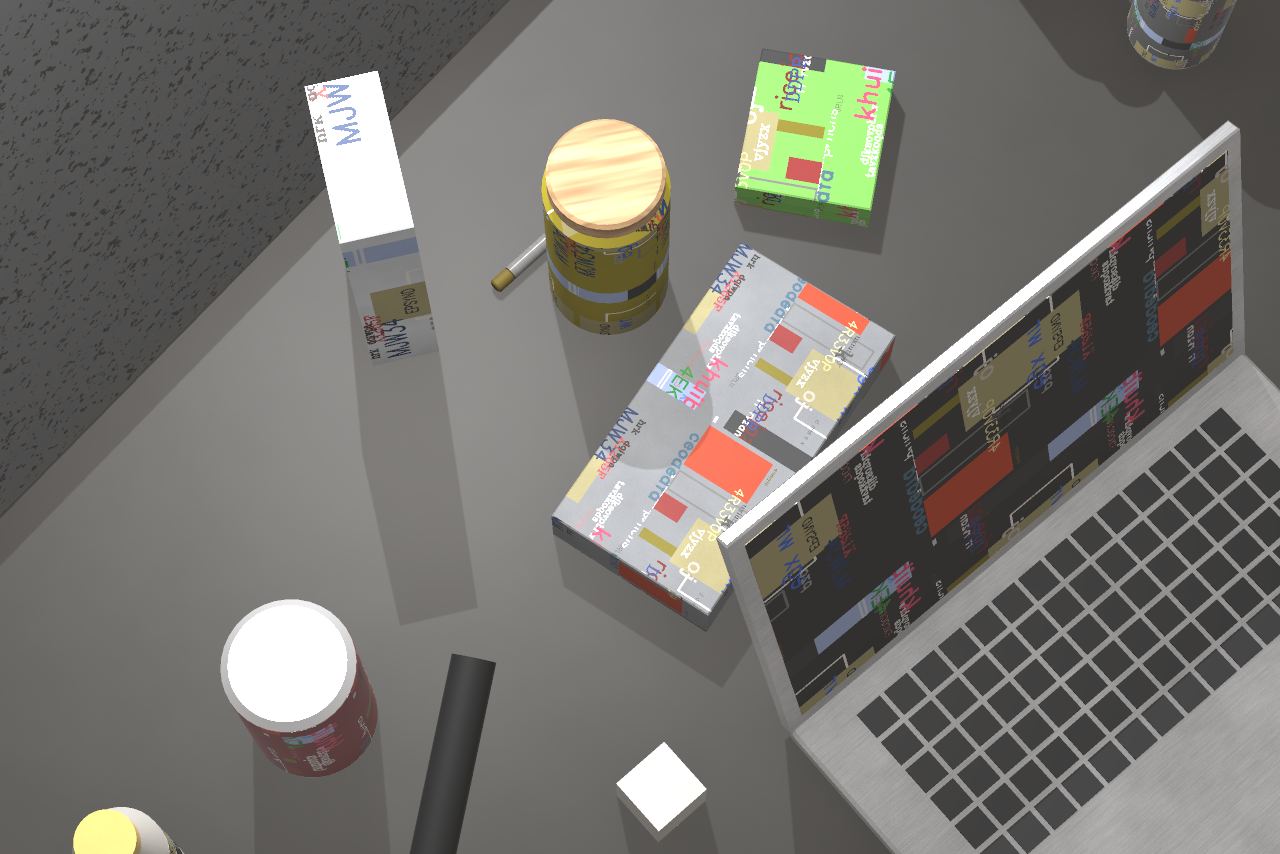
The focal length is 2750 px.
distance from camera to the cube near 661,791 (meters)? Answer in a sentence. From the lens, the cube near 661,791 is about 1.40 m away.
dist the cube near 661,791 to the box near 720,430 (meters)? Answer in a sentence. The cube near 661,791 and the box near 720,430 are 0.20 m apart.
Tell me how far into the scene the can near 299,687 sits, measured from the camera. Measure in meters. Answer in a sentence. The can near 299,687 lies at roughly 1.33 m from the camera.
Please estimate how far the can near 299,687 lies from the point at 644,771. Measure in meters. Answer in a sentence. A straight line from the can near 299,687 to the point at 644,771 would be 0.19 m long.
Judge whether the box near 720,430 lies more than 3 m away from the camera. Answer yes or no. no
dist the point at 1165,305 to the point at 467,684 (meters)? Answer in a sentence. The point at 467,684 lies at a distance from the point at 1165,305 of about 0.41 m.
How far off is the point at 419,735 from the point at 974,104 (meters)? Answer in a sentence. Taking depth into account, the point at 974,104 and the point at 419,735 are 0.47 m apart.
